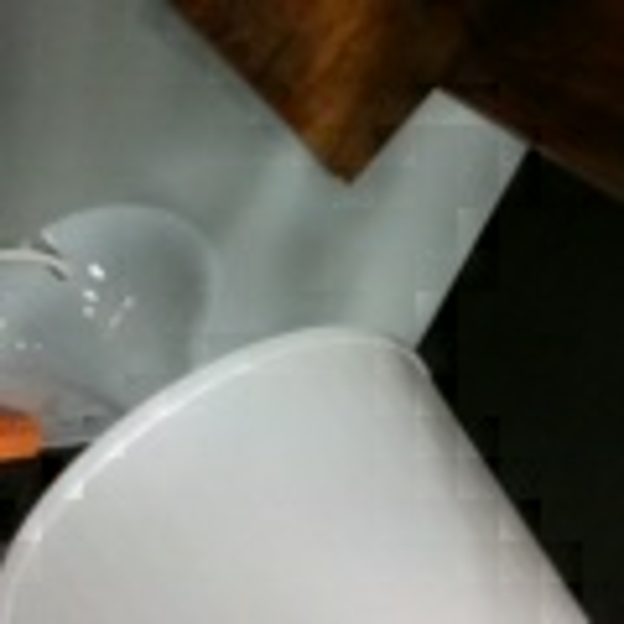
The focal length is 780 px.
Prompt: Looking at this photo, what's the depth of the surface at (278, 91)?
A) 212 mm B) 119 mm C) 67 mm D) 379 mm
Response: D

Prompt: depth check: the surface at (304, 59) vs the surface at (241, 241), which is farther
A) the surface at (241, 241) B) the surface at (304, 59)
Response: A

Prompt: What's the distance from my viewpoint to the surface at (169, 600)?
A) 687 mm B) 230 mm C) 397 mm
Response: B

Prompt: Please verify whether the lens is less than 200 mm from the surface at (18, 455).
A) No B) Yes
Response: A

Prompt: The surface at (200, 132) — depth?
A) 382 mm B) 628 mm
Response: A

